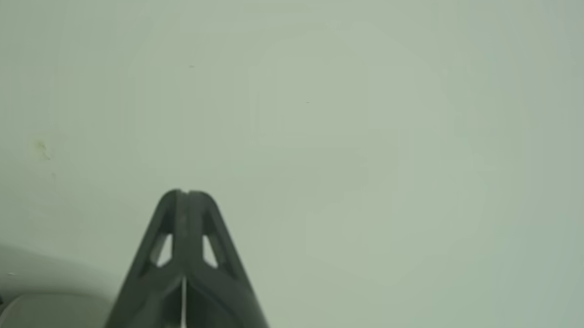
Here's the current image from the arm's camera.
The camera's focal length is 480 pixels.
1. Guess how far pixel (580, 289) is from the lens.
0.774 m.
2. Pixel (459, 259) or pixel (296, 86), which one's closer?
Pixel (296, 86).
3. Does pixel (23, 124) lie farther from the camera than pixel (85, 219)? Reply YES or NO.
NO.
